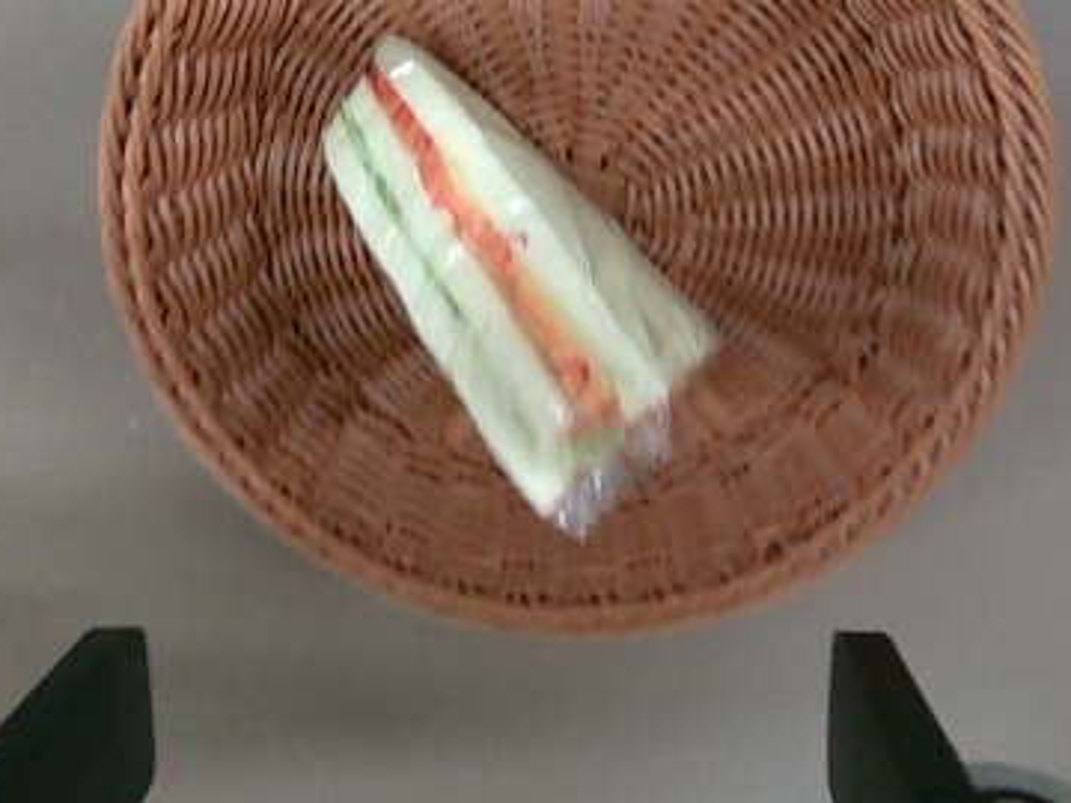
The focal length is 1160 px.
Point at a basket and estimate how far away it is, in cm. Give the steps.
Location: (873, 57)
Edges: (133, 5), (1022, 347)
Apparent size = sqrt((1022 - 133)^2 + (347 - 5)^2) = 953 px
Real size ≈ 28.8 cm
Depth = focal length * real size / apparent size = 1160 * 28.8 / 953 = 35.1 cm
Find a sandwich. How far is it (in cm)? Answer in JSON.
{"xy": [513, 272], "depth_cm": 31.7}
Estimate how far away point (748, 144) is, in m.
0.383
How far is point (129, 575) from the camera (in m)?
0.467
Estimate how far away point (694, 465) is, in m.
0.425
